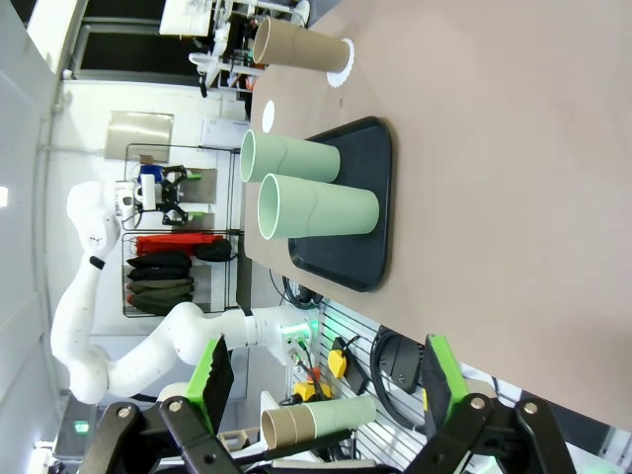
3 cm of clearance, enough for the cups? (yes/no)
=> No
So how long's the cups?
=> 17.4 cm
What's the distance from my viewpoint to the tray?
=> 50.7 cm
